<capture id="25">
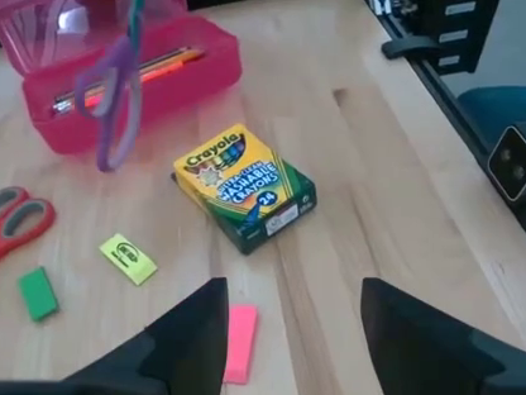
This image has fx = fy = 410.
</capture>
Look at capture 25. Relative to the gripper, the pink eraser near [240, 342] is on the left.
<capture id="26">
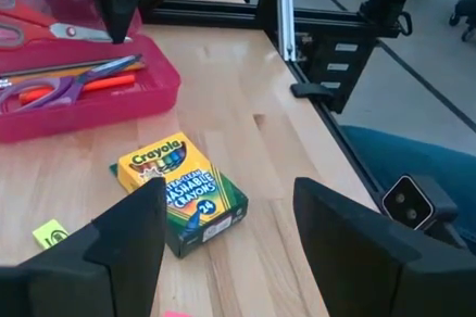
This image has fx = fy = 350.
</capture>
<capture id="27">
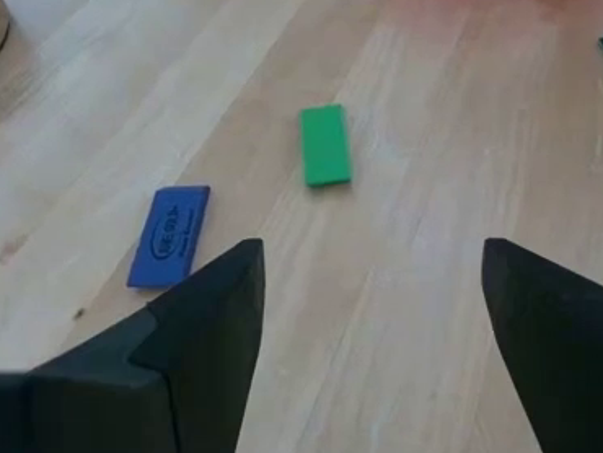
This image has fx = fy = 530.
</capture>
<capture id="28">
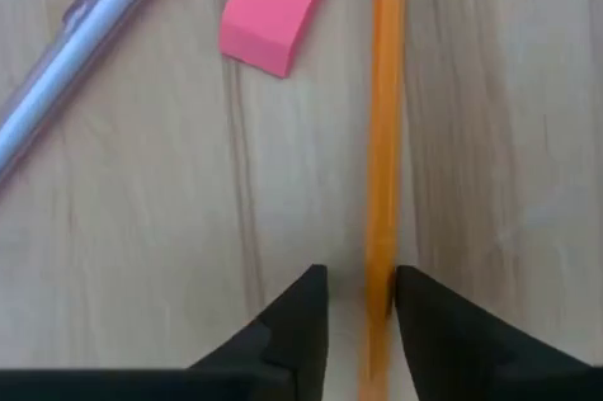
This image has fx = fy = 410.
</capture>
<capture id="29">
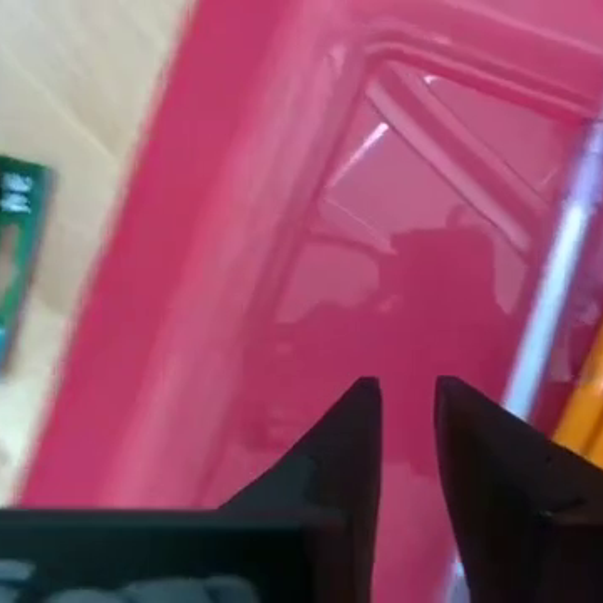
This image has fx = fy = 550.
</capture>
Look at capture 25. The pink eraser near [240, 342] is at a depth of 0.26m.
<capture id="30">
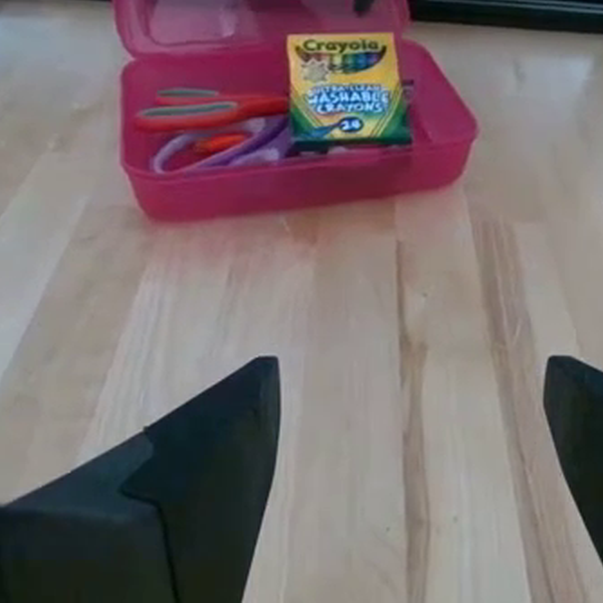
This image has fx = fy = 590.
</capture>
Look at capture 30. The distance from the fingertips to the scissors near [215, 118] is 0.30m.
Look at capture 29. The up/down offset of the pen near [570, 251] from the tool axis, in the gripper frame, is 0.02m up.
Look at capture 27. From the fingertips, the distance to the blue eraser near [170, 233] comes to 0.12m.
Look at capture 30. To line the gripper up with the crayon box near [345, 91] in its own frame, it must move 0.04m up.
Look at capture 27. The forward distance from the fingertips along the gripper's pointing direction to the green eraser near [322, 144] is 0.12m.
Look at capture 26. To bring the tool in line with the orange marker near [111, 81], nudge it left.
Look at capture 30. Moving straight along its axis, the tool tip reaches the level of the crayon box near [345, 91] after 0.29m.
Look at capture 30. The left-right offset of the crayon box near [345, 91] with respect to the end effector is 0.02m left.
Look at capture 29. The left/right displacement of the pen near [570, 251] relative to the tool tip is 0.04m right.
